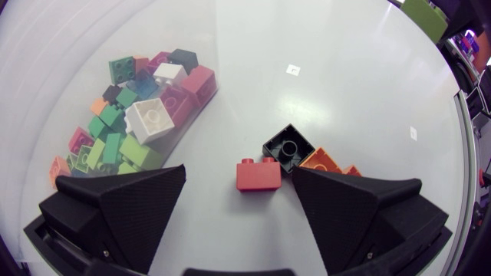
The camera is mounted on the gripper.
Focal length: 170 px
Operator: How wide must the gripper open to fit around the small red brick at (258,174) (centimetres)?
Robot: Approx. 2.0 cm
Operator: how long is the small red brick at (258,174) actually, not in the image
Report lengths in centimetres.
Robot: Approx. 3.1 cm
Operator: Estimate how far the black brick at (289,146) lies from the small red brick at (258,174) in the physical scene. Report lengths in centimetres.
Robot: Approx. 3.8 cm
